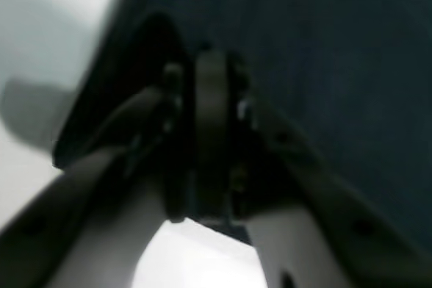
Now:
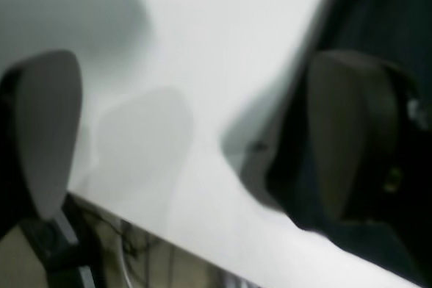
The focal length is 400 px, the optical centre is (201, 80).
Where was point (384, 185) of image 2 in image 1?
on the gripper
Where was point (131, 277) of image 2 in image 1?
out of view
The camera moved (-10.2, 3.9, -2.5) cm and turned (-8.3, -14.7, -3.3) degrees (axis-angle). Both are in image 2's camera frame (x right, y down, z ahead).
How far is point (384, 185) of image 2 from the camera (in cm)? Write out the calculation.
In image 1: it moves with the camera, so can't triangulate
Estimated depth: about 7.9 cm
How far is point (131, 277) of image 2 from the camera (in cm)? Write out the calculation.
In image 1: out of view, so can't triangulate
Estimated depth: about 86.7 cm
